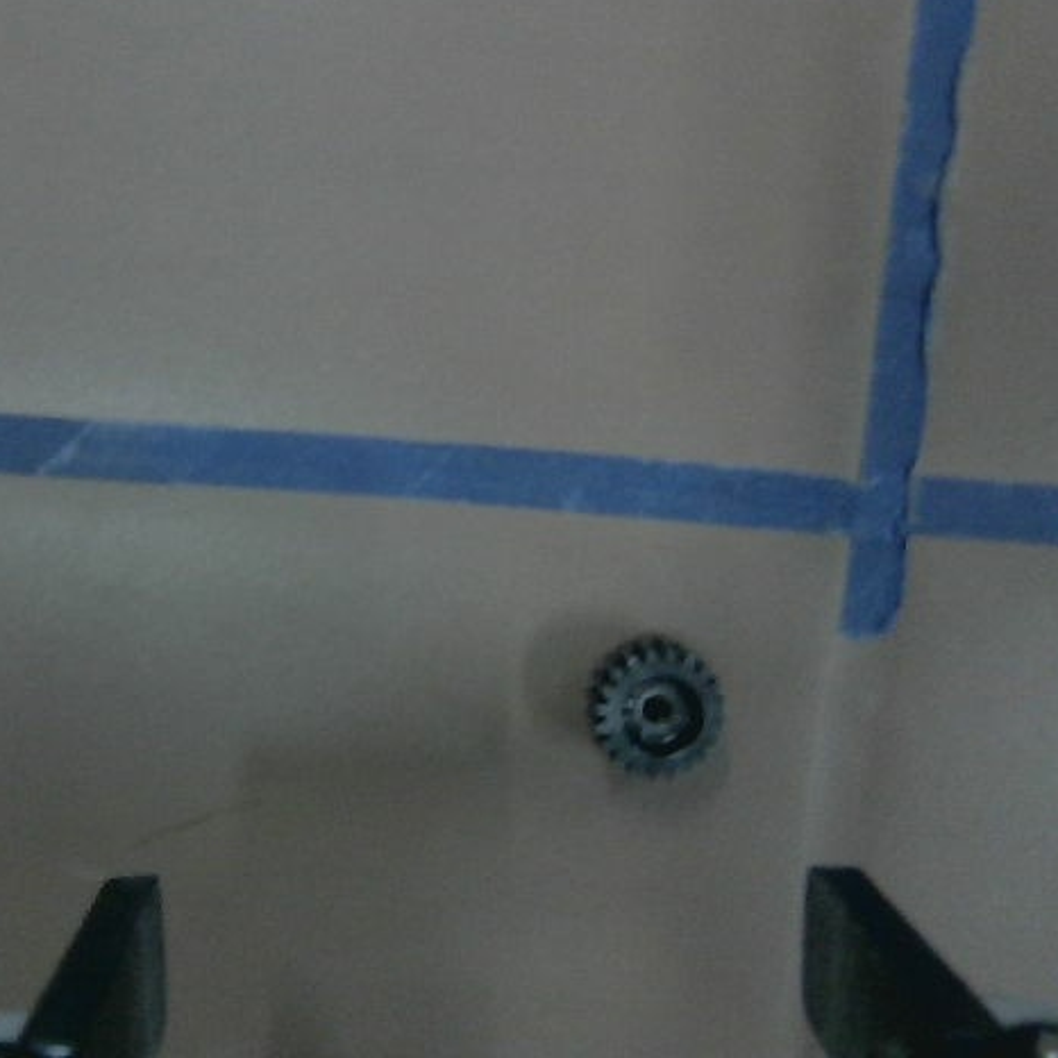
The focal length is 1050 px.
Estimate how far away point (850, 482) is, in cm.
17.7
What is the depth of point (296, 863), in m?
0.184
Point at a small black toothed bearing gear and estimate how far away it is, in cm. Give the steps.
Pixel: (652, 693)
Opposite edges: (600, 669), (710, 746)
Span in pixels = √((710 - 600)² + (746 - 669)²) = 134 px
Physical span ≈ 2.2 cm
Depth = focal length × physical span / span in pixels = 1050 × 2.2 / 134 = 17.2 cm
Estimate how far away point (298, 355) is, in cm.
17.9
